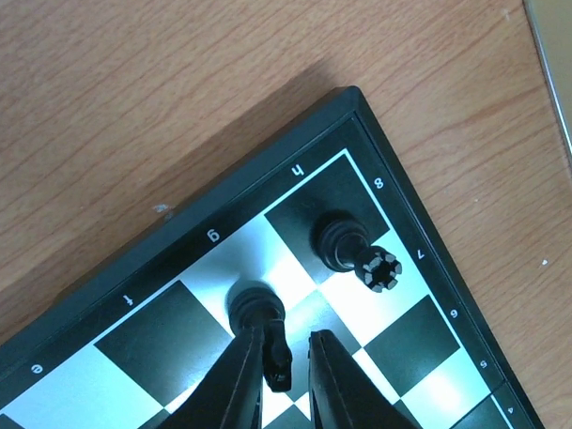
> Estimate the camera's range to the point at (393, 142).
I'd estimate 0.136 metres.
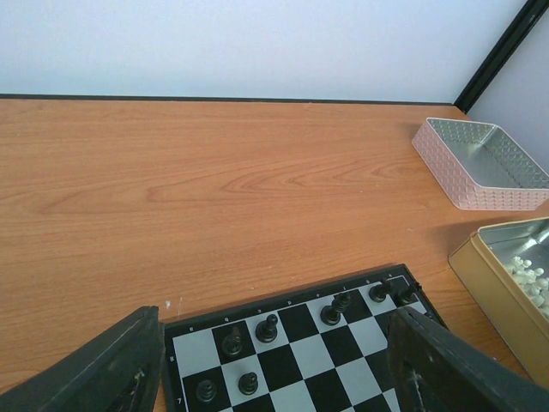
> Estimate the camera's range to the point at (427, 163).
I'd estimate 0.573 metres.
